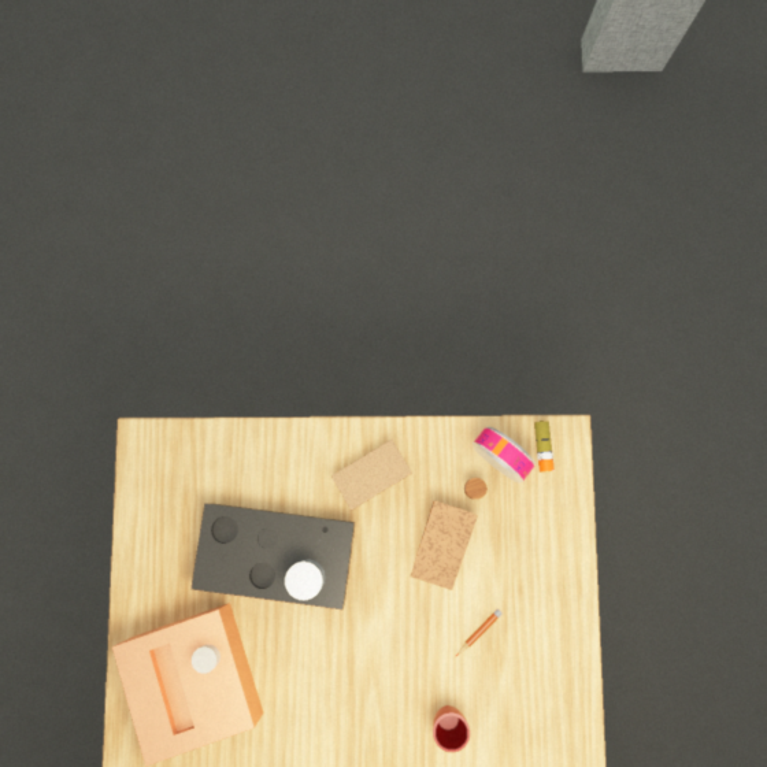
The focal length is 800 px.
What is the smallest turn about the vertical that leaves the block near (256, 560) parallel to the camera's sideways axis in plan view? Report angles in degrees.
7
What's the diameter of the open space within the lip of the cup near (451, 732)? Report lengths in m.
0.041
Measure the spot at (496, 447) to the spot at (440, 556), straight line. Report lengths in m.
0.174
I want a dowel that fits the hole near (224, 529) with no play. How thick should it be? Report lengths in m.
0.036
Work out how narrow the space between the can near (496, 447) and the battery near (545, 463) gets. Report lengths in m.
0.018
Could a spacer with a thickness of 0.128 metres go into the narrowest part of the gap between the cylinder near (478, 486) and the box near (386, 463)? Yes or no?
No
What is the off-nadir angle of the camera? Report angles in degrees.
9
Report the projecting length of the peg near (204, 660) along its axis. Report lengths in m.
0.023
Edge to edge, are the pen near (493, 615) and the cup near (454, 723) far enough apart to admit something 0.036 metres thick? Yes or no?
Yes
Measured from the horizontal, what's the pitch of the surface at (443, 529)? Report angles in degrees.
22
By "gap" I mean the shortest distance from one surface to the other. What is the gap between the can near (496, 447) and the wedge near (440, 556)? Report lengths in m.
0.068
